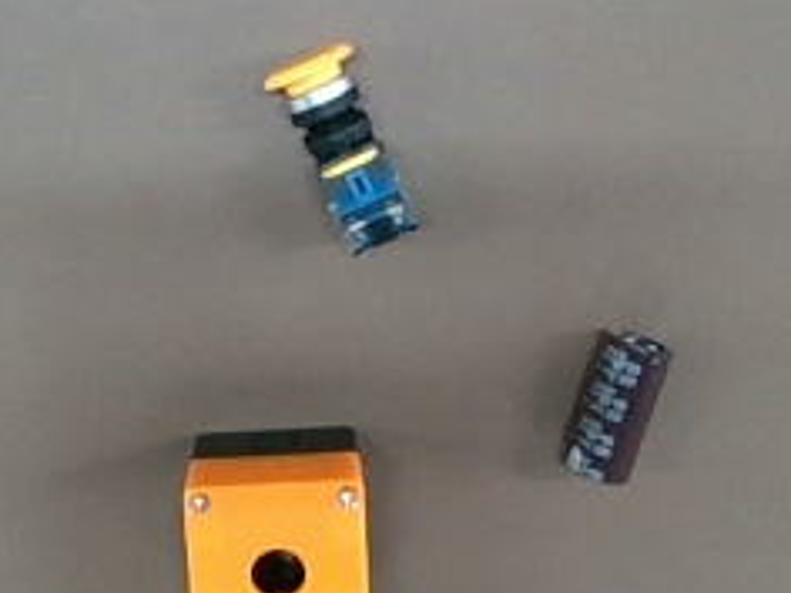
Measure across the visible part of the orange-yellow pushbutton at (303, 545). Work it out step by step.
Real span ~ 7.1 cm
Edges: (189, 550), (367, 543)
Span in the image = sqrt((367 - 189)**2 + (550 - 543)**2) = 178 px
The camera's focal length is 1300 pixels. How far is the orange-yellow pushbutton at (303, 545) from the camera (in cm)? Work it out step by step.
Depth = focal length * real span / span in the image = 1300 * 7.1 / 178 = 51.9 cm
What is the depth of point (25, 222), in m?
0.55
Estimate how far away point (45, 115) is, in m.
0.54
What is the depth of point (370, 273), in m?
0.56
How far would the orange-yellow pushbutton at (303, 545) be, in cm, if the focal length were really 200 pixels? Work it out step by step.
Depth = focal length * real span / span in the image = 200 * 7.1 / 178 = 8.0 cm
